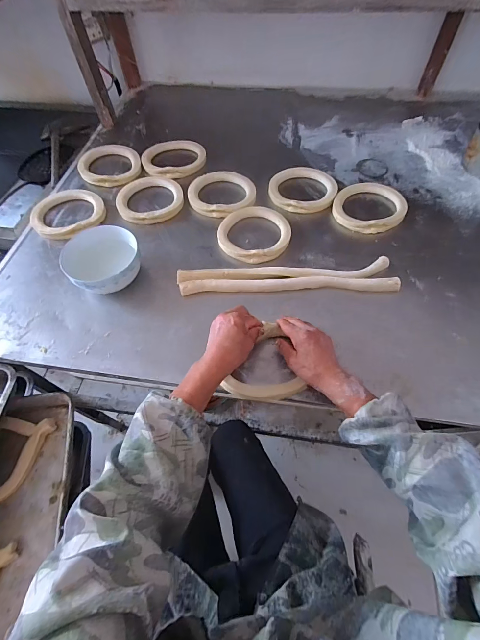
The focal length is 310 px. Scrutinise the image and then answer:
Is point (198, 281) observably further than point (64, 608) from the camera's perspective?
Yes

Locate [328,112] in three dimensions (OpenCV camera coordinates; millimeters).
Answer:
(290, -680, 1018)

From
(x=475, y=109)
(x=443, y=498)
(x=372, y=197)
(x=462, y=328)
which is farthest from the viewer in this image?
(x=475, y=109)

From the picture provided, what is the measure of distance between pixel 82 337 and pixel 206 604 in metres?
0.50

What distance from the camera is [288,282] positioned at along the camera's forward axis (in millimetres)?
620

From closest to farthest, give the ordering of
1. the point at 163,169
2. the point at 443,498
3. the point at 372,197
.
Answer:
the point at 443,498 < the point at 372,197 < the point at 163,169

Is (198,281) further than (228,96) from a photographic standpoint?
No

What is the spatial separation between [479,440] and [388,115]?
3.587 ft

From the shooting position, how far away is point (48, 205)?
0.81 m

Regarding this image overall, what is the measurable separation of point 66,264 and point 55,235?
0.20 meters

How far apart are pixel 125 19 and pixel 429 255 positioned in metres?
1.25

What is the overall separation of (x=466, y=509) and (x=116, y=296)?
645mm

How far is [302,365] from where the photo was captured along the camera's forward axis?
484mm

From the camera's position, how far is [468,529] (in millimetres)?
299

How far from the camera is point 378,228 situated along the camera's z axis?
2.317 ft

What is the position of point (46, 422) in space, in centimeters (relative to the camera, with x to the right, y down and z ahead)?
(-38.9, 20.5, 62.3)

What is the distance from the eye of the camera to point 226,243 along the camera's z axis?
699mm

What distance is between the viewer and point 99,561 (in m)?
0.28

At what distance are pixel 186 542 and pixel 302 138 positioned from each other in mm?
1076

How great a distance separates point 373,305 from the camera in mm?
616

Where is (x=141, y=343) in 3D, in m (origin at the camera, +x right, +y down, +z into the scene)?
(-0.187, 0.044, 0.589)

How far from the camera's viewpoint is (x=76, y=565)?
10.37 inches

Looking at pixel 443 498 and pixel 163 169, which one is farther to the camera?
pixel 163 169
